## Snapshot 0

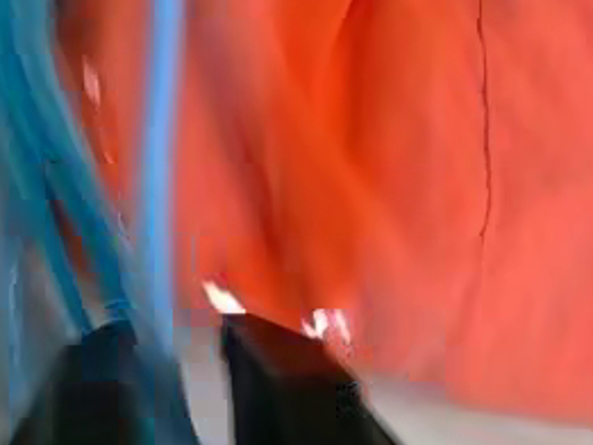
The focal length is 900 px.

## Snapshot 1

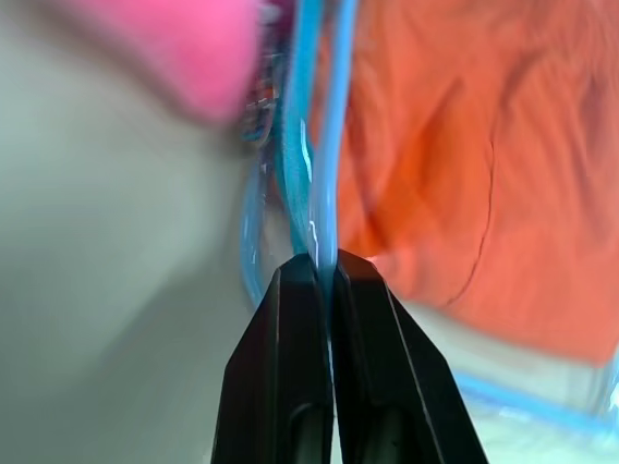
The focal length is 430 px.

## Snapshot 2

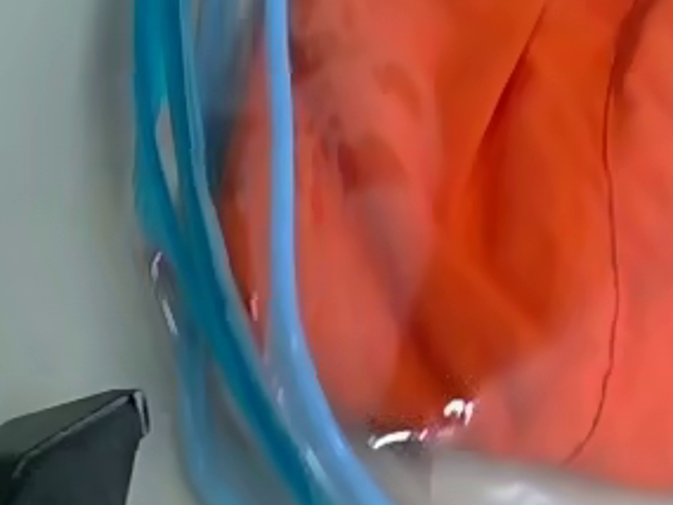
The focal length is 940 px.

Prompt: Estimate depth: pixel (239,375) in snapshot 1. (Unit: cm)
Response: 6.4 centimetres.

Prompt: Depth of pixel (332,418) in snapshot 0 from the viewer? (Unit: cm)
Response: 7.7 centimetres.

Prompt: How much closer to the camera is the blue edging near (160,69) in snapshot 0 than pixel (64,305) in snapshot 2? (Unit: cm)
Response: 3.4 centimetres.

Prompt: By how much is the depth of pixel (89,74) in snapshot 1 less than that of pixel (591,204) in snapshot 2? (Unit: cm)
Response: 5.4 centimetres.

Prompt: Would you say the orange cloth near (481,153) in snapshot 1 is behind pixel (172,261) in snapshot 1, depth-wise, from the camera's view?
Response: Yep.

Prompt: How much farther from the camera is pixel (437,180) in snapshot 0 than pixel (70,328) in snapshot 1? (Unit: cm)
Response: 4.2 centimetres.

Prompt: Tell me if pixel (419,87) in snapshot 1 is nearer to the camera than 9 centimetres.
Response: Nope.

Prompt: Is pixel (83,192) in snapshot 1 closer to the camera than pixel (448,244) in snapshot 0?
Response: Yep.

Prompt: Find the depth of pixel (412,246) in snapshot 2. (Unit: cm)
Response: 14.3 centimetres.

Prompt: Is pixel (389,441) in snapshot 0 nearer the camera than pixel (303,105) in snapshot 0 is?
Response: Yep.

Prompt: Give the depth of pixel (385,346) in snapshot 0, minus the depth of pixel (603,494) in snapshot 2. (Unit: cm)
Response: -2.5 centimetres.

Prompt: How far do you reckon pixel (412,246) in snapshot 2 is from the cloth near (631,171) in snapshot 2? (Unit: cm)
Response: 4.5 centimetres.

